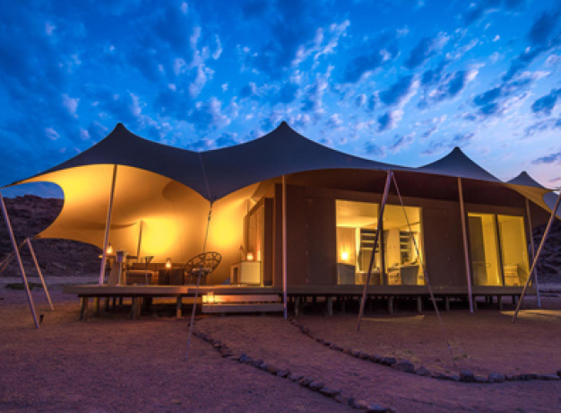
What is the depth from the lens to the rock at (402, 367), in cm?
339.2
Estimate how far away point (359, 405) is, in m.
2.383
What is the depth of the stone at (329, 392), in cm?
264.6
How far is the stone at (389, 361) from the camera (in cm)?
358.9
